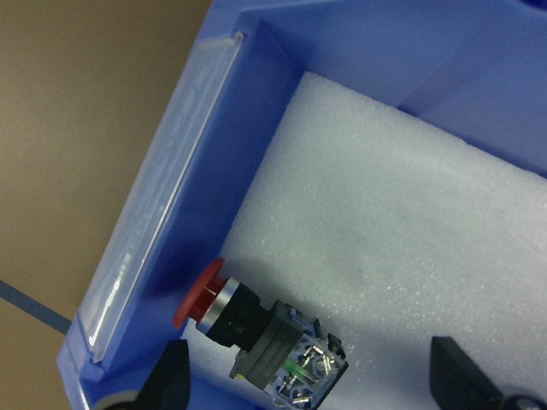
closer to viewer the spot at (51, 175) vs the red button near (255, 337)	red button near (255, 337)
